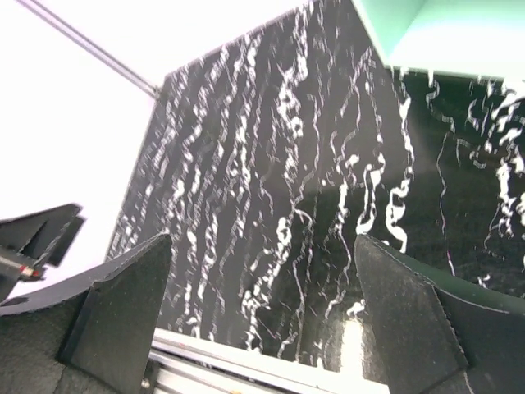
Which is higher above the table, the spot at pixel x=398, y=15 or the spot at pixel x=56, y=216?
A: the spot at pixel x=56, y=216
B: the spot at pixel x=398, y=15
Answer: A
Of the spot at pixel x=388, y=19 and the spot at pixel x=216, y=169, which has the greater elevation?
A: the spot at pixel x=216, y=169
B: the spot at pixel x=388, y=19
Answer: B
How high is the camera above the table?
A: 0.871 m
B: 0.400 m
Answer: B
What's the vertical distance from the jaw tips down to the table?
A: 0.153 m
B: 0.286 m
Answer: B
